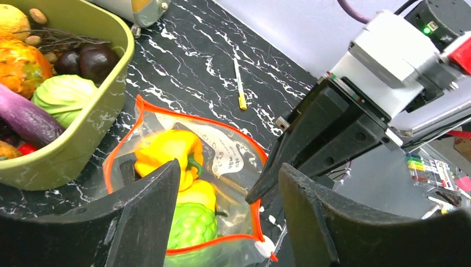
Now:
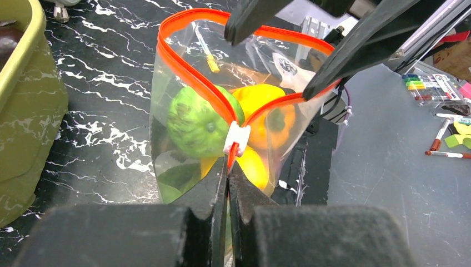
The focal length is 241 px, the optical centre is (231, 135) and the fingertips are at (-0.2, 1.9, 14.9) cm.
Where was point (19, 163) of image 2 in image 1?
[82, 145]
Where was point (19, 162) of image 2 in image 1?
[84, 146]
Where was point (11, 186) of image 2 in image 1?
[73, 163]
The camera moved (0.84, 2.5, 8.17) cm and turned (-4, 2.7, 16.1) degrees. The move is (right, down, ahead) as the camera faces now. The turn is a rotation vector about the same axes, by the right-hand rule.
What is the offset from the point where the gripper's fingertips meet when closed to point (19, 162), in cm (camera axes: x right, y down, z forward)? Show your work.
Same point in image 1: (84, 146)
Lens distortion: small
Corrected for the turn = (84, 146) rotated by (4, -2.7, -16.1) degrees = (76, 172)
Disparity in x = 76 − 19 = 57 px
Pixels from centre = 76 − 231 = -155 px
Depth = (focal length × move right − pixels from centre × move ahead) ÷ disparity = (241 × 0.84 − (-155) × 8.17) ÷ 57 = (202.44 − (-1266.35)) ÷ 57 = 1468.79 ÷ 57 = 25.8 cm
Right of the camera ≈ -23.0 cm
Down from the camera ≈ 2.9 cm
Offset = (right, down, depth) − fingertips = (-23.0, 2.9, 25.8) − (-0.2, 1.9, 14.9) = (-22.8, 1.0, 10.9) cm
Between the fingers? no
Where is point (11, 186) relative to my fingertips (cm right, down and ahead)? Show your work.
Same point in image 1: (73, 163)
Lens distortion: small
Corrected for the turn = (73, 163) rotated by (4, -2.7, -16.1) degrees = (71, 192)
Disparity in x = 71 − 11 = 60 px
Pixels from centre = 71 − 231 = -160 px
Depth = (focal length × move right − pixels from centre × move ahead) ÷ disparity = (241 × 0.84 − (-160) × 8.17) ÷ 60 = (202.44 − (-1307.2)) ÷ 60 = 1509.64 ÷ 60 = 25.2 cm
Right of the camera ≈ -23.3 cm
Down from the camera ≈ 5.4 cm
Offset = (right, down, depth) − fingertips = (-23.3, 5.4, 25.2) − (-0.2, 1.9, 14.9) = (-23.1, 3.5, 10.3) cm
Between the fingers? no
